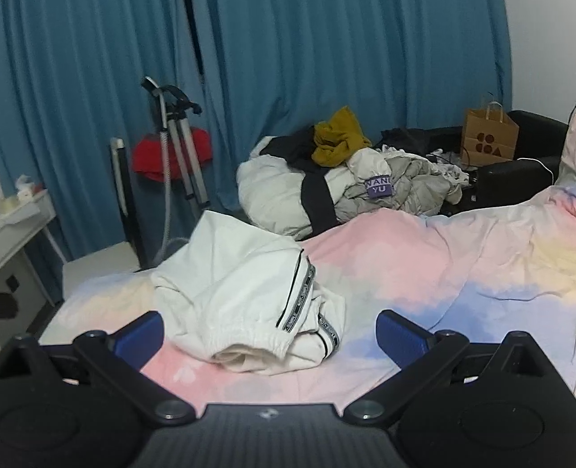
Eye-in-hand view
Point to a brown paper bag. (489, 134)
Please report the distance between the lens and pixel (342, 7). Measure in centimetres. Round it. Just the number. 134
